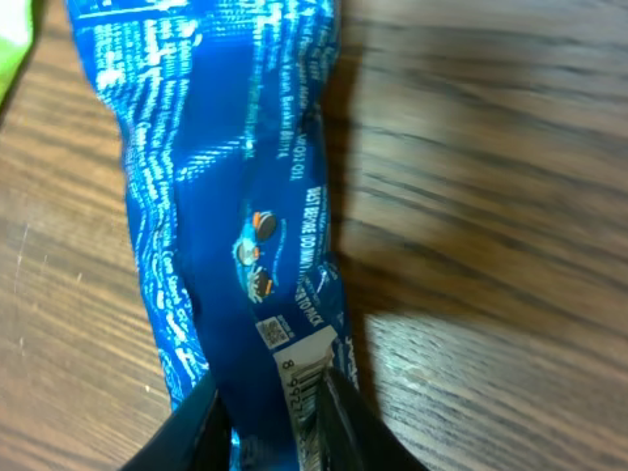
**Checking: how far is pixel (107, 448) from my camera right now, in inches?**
The camera is 6.5 in from pixel (107, 448).

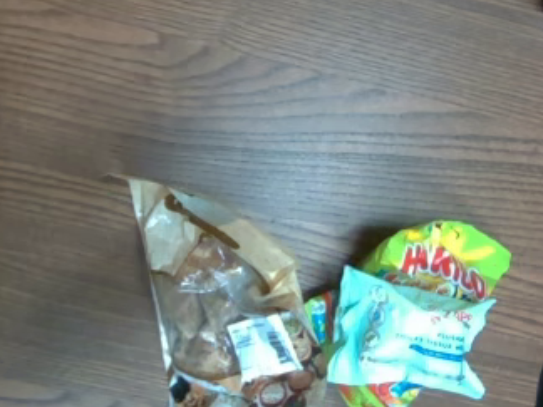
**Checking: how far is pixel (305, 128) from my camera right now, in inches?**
The camera is 17.2 in from pixel (305, 128).

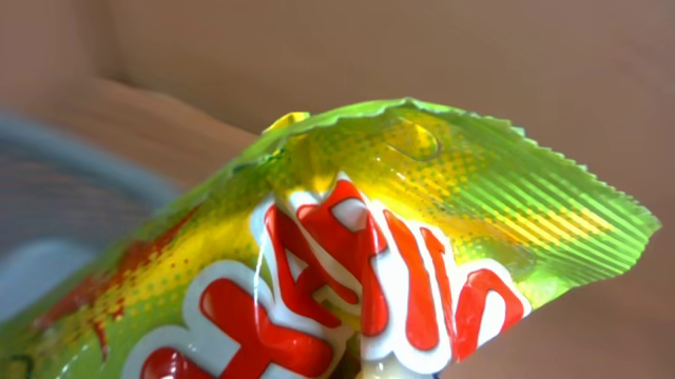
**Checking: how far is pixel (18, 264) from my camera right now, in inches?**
The camera is 19.2 in from pixel (18, 264).

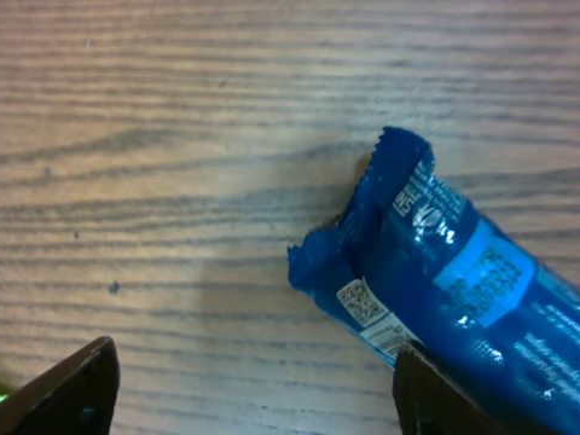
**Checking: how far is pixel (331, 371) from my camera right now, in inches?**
The camera is 5.4 in from pixel (331, 371).

